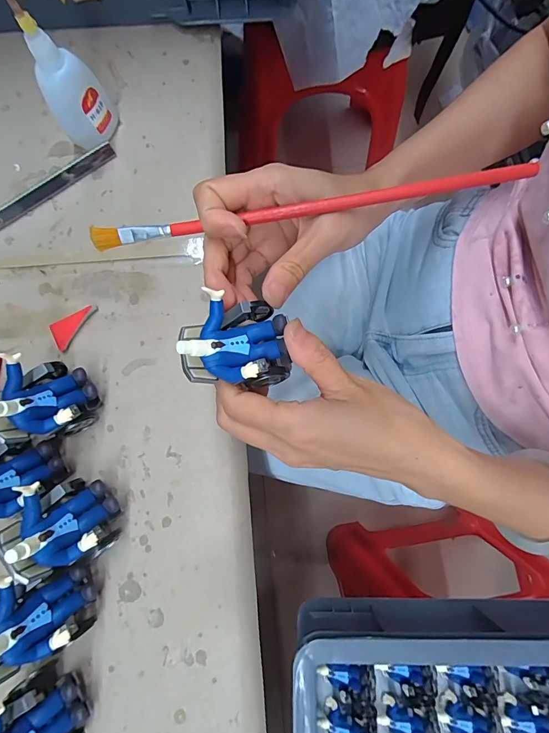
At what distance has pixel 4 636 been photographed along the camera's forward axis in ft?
0.683

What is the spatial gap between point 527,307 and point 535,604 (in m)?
0.373

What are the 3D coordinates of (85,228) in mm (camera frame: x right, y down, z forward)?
(-149, -109, 310)

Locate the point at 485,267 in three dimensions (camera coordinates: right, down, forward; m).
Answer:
(0.171, -0.081, 0.306)

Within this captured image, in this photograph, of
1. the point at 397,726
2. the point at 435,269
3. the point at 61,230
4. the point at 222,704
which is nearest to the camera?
the point at 222,704

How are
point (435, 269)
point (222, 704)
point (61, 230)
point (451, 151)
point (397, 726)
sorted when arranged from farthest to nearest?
1. point (397, 726)
2. point (435, 269)
3. point (61, 230)
4. point (451, 151)
5. point (222, 704)

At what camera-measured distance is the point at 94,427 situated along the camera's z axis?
0.914 feet

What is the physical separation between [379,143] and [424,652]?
86.2 centimetres

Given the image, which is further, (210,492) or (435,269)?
(435,269)

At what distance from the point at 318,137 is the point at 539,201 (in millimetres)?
1345

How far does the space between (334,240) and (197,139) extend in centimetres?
17.9

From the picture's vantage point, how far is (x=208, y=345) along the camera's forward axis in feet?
0.681

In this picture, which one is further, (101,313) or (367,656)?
(367,656)

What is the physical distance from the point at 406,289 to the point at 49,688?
403 millimetres

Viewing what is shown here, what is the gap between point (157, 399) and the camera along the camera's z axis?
0.918ft

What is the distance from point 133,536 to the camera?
0.264 meters

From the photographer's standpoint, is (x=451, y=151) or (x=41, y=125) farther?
(x=41, y=125)

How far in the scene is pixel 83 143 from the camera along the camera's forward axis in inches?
12.52

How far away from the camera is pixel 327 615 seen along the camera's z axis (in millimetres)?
438

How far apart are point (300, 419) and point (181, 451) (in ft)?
0.363

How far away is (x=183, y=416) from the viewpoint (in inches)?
10.86

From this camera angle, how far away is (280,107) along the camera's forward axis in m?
0.752

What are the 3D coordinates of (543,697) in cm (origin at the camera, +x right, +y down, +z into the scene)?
(29.5, 36.2, 41.3)
